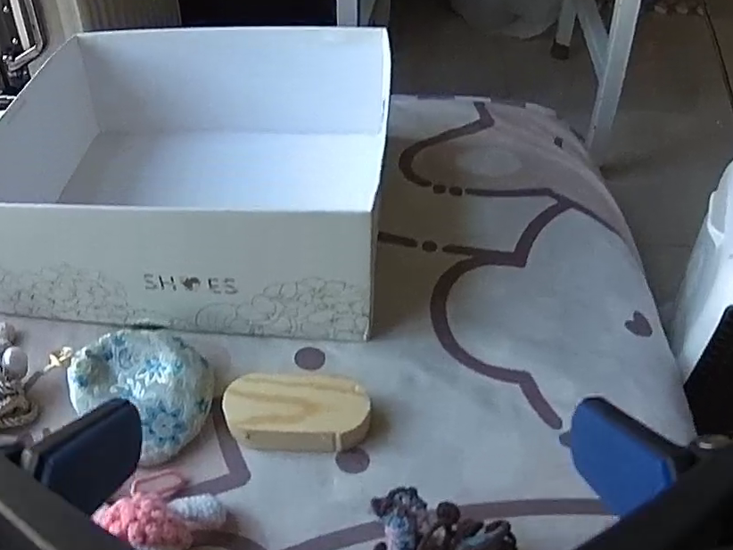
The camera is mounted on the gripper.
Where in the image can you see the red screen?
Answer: I can't spot any red screen.
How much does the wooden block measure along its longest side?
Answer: That's around 3.6 inches.
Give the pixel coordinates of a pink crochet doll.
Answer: (157, 518)
